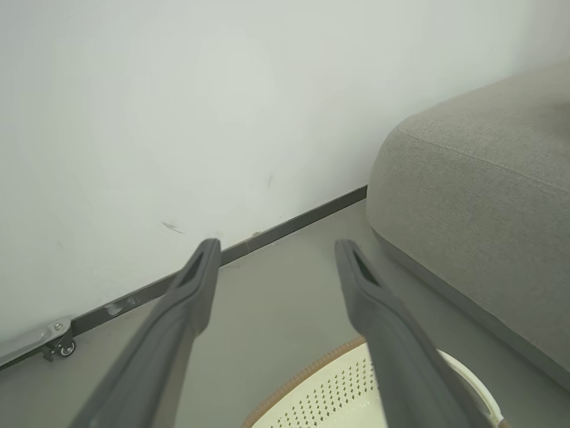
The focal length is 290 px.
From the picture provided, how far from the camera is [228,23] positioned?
1.840ft

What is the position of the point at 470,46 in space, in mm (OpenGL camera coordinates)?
(573, 519, -888)

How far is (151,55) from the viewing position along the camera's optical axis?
0.53m

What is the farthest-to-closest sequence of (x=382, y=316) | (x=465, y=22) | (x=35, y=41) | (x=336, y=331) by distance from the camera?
(x=465, y=22)
(x=336, y=331)
(x=35, y=41)
(x=382, y=316)

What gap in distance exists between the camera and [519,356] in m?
0.51

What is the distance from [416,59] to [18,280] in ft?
3.67

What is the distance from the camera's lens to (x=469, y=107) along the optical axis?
0.52 meters

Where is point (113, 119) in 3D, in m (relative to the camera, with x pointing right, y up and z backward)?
(-0.324, 0.179, -0.543)

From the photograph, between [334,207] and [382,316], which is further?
[334,207]

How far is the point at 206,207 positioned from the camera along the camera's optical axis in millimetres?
725

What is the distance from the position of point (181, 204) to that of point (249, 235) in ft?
0.72

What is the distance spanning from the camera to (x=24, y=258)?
22.28 inches

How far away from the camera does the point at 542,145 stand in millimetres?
393

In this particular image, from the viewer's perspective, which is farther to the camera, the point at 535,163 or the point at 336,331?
the point at 336,331

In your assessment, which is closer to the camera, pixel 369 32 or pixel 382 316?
pixel 382 316

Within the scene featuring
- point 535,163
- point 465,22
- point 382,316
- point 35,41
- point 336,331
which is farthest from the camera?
point 465,22

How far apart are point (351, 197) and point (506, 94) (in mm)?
501

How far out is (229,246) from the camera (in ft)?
2.66

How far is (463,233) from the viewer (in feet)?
1.51

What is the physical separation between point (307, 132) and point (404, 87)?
1.099 ft

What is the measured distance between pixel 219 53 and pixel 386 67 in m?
0.46

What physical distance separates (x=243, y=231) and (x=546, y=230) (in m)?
0.64

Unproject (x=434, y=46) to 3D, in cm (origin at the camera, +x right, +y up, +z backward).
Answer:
(42.4, 47.7, -82.3)
